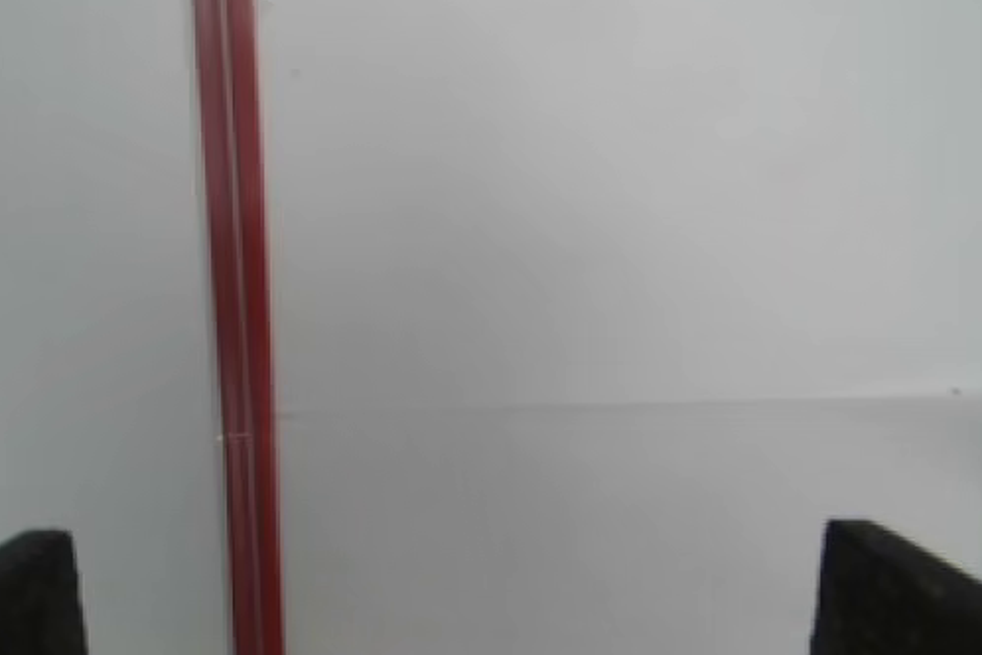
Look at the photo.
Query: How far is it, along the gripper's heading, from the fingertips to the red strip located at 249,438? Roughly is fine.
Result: 9 cm in the pointing direction.
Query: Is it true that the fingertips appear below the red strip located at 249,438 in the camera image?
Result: Yes.
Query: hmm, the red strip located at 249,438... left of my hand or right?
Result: Looks like left.
